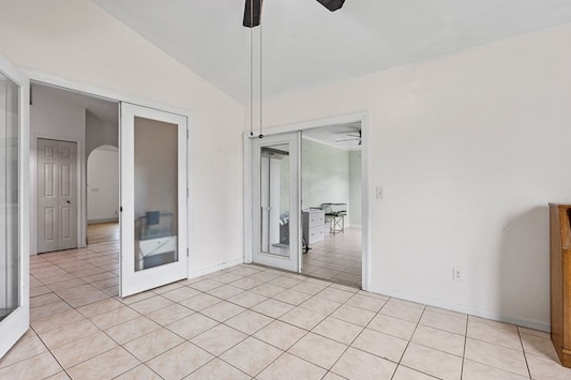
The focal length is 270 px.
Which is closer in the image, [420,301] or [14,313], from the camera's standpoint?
[14,313]

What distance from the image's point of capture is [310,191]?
23.3ft

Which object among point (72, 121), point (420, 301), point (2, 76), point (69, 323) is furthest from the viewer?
point (72, 121)

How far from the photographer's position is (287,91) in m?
3.88

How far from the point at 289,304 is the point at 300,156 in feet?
6.66

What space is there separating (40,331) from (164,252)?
1.34 meters

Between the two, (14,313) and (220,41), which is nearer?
(14,313)

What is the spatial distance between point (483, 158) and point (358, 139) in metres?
4.55

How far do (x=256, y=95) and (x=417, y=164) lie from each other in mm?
2474

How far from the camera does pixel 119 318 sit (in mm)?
2532

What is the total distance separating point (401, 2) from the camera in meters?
2.26

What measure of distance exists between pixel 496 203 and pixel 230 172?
130 inches

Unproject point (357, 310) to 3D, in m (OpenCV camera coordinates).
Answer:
(0.73, 1.24, 2.77)

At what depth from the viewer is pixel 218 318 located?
2559 millimetres

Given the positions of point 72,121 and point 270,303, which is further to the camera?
point 72,121

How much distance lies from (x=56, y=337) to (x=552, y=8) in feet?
15.9

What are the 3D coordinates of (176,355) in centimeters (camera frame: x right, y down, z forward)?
(-82, 125, 198)

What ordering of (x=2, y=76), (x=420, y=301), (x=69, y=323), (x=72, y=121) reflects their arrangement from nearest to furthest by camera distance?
1. (x=2, y=76)
2. (x=69, y=323)
3. (x=420, y=301)
4. (x=72, y=121)

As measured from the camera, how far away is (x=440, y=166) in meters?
2.83

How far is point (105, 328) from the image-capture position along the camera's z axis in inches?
92.4

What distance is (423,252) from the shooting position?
293 centimetres

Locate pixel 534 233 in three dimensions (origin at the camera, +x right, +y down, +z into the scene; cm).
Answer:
(219, 39, 244)

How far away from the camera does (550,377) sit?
182cm
